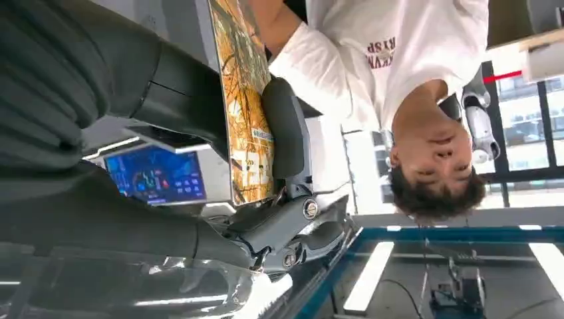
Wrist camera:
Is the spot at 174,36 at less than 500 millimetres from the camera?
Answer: No
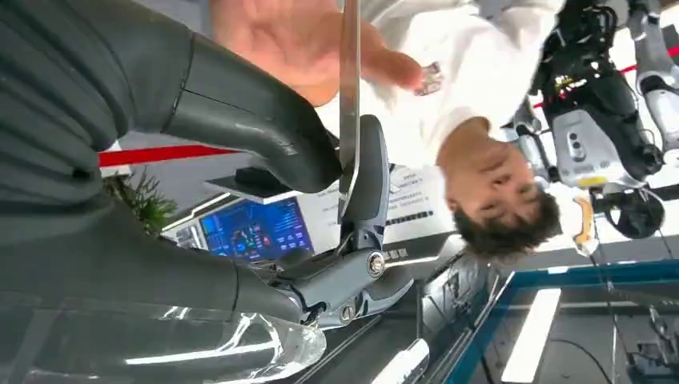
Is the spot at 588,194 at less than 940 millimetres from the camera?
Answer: No
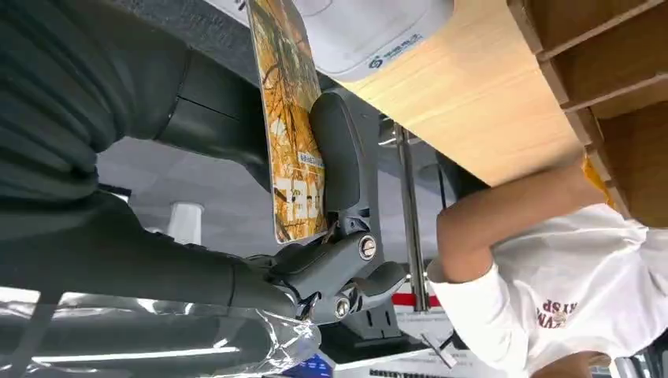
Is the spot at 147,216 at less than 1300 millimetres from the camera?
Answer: No
